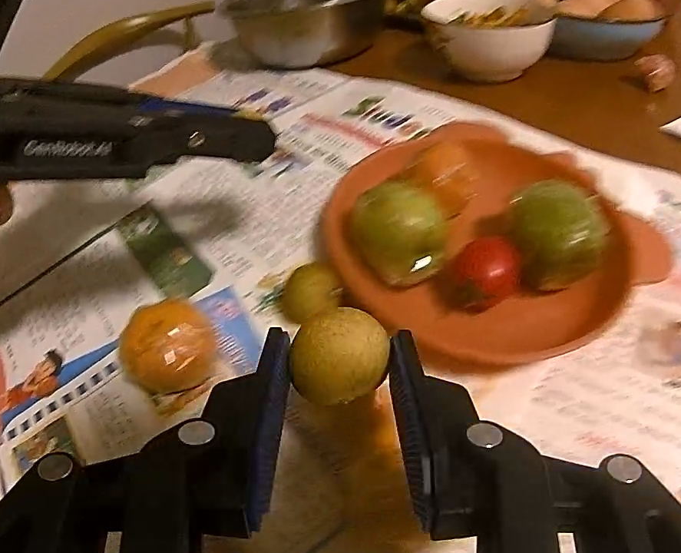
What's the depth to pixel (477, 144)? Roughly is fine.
254 millimetres
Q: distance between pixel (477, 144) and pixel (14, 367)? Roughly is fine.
296 millimetres
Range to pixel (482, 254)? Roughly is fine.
193 millimetres
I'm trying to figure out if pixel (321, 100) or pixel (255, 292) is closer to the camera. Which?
Pixel (255, 292)
